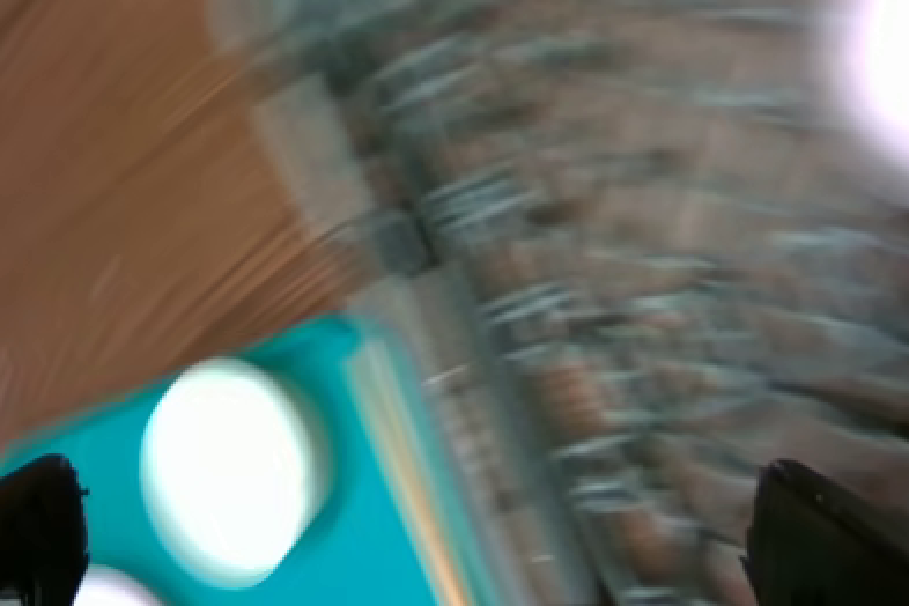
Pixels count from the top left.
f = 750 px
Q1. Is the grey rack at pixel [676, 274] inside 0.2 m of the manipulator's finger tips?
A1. nope

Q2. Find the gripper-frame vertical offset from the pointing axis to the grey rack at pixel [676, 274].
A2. down 0.092 m

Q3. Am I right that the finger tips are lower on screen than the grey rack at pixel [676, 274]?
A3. yep

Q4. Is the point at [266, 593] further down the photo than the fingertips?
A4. yep

